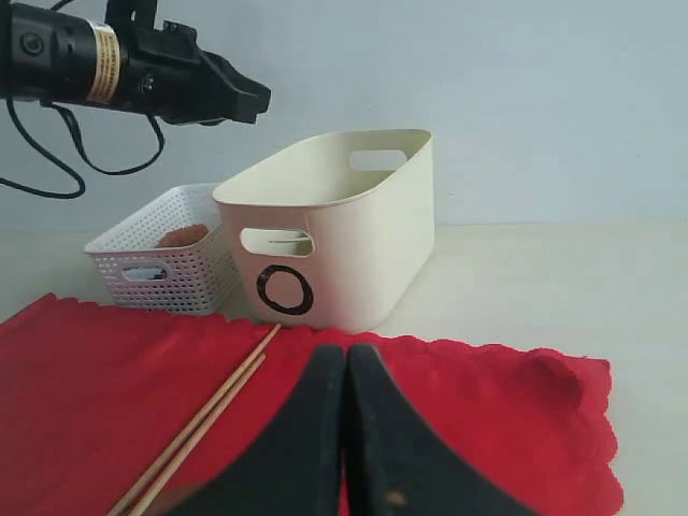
What do the fingertips have to move, sideways, up/down and forward/back, to reach the cloth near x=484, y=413? No need to be exact.
right: 4 in, down: 6 in and forward: 7 in
In this wrist-cam shot, is the bin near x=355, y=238 right of the fingers?
yes
Let me know the depth of the bin. No need to be exact.
roughly 17 in
